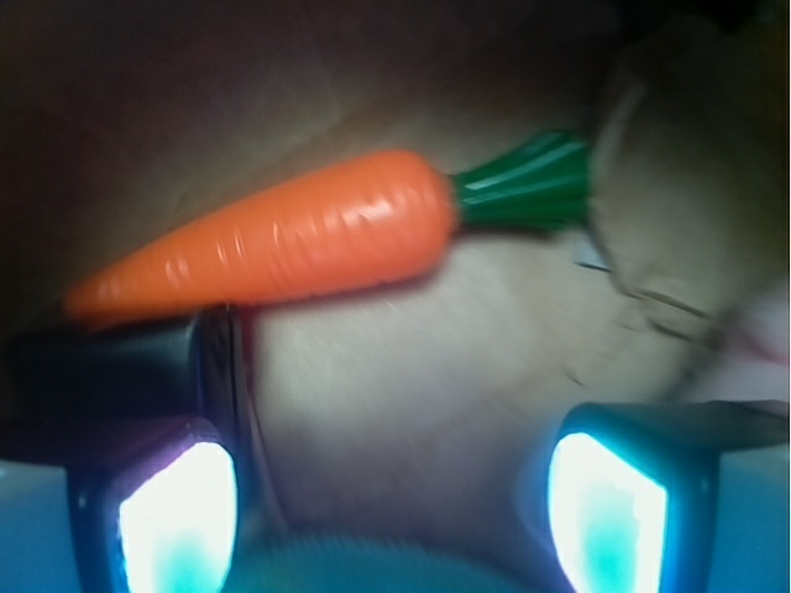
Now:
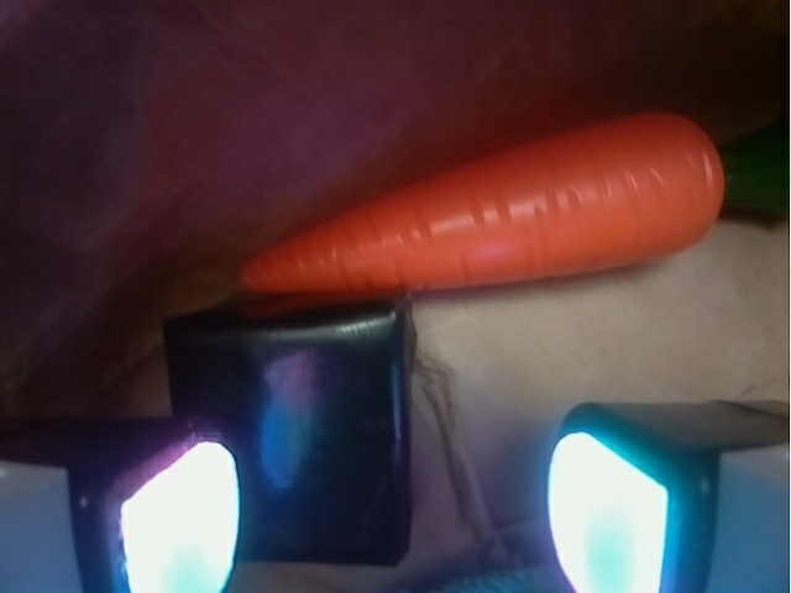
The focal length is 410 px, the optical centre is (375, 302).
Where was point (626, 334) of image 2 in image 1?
[382, 335]
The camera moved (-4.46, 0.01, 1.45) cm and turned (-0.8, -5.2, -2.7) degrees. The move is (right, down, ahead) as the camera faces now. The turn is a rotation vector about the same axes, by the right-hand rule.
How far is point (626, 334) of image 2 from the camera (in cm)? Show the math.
Match in image 1: (382, 335)
Lens distortion: small
With the camera's turn undone = (382, 335) rotated by (0.8, 5.2, 2.7) degrees = (418, 331)
Parallax in x = 418 - 626 = -208 px
Pixels from centre = 418 - 375 = 43 px
Depth = (focal length * move right - pixels from centre * move ahead) / parallax = (410 * (-4.46) - 43 * 1.45) / (-208) = (-1828.6 - 62.35) / (-208) = -1890.95 / (-208) = 9.1 cm
